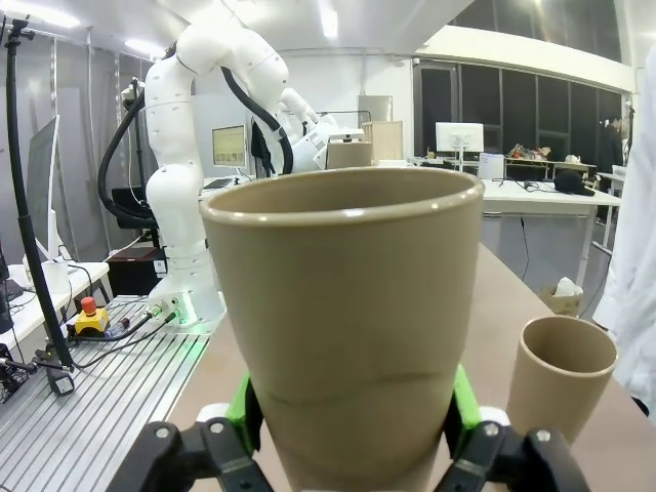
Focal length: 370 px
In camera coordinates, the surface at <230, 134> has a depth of 306 centimetres.
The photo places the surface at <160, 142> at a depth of 74 centimetres.
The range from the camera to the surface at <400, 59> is 532 centimetres.
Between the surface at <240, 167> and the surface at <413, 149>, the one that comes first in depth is the surface at <240, 167>.
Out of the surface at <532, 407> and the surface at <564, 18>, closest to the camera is the surface at <532, 407>.
